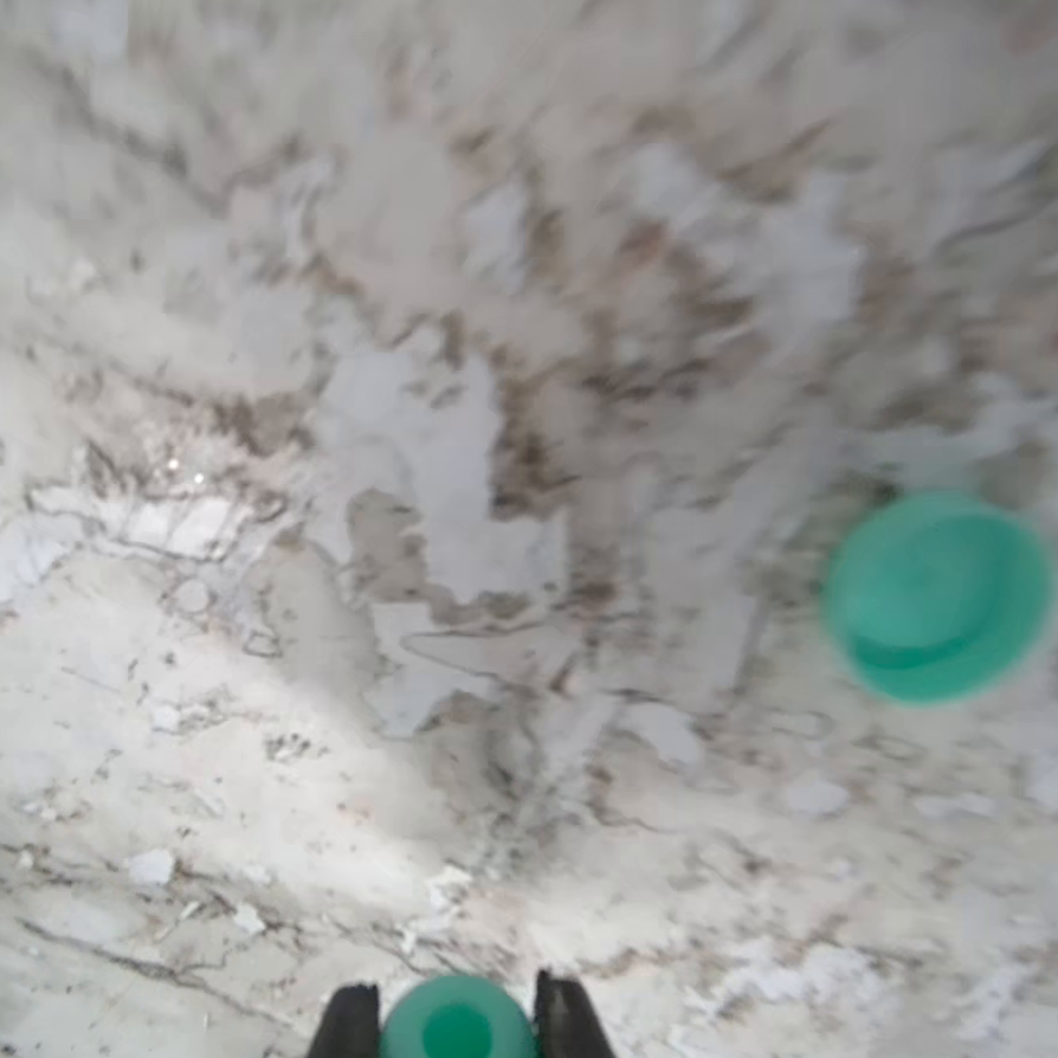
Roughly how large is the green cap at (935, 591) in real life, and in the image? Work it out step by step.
True size ~ 2.7 cm
Edge pixels: (870, 513), (1004, 673)
Apparent size = sqrt((1004 - 870)**2 + (673 - 513)**2) = 209 px
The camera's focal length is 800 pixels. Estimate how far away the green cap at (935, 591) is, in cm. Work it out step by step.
Depth = focal length * true size / apparent size = 800 * 2.7 / 209 = 10.3 cm
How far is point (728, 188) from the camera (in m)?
0.088
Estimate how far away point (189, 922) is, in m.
0.136
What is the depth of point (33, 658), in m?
0.114
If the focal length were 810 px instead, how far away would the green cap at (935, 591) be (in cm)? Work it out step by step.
Depth = focal length * true size / apparent size = 810 * 2.7 / 209 = 10.5 cm
